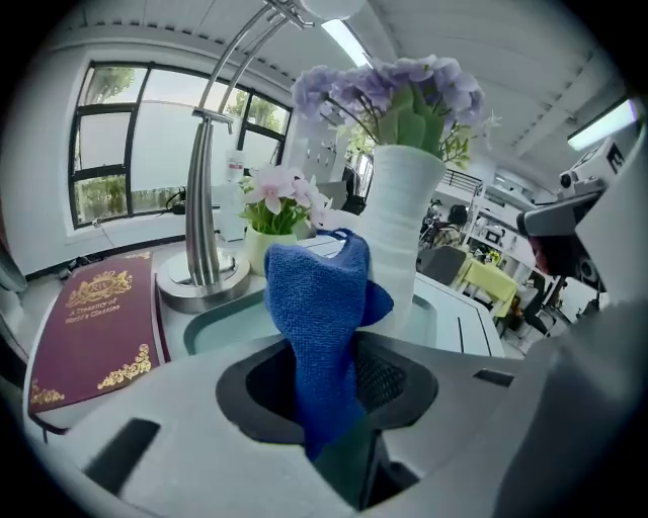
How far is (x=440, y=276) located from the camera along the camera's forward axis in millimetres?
1290

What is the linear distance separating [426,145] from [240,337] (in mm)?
245

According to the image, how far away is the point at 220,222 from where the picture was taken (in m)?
2.031

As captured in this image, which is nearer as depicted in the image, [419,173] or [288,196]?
[419,173]

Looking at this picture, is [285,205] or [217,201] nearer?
[285,205]

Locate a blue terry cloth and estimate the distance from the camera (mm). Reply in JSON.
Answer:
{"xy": [319, 298], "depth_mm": 76}

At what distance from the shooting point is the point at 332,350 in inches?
2.70

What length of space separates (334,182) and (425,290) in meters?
3.281

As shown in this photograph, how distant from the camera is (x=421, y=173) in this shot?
0.288ft

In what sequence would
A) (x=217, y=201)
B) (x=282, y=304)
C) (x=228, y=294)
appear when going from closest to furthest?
(x=282, y=304) → (x=228, y=294) → (x=217, y=201)

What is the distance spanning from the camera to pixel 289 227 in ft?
0.896

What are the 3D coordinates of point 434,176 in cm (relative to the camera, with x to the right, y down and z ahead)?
(8.0, -5.8, 8.9)

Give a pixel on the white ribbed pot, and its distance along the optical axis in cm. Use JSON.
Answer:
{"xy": [409, 237], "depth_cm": 10.7}

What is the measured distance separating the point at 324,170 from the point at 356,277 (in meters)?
3.402

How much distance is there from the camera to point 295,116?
229.7 cm

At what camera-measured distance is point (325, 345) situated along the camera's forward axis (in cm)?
6.8

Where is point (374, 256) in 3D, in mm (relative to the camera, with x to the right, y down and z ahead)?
(37, 0, 109)

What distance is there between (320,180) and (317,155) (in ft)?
1.710

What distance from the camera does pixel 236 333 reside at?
152mm
